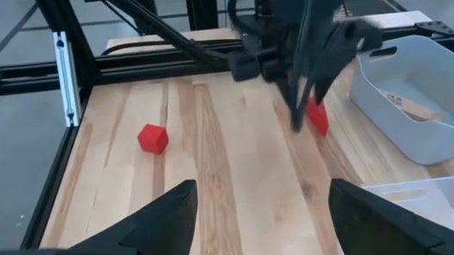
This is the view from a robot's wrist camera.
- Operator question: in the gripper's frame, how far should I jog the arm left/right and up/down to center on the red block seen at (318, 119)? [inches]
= 4.4 right; 2.3 down
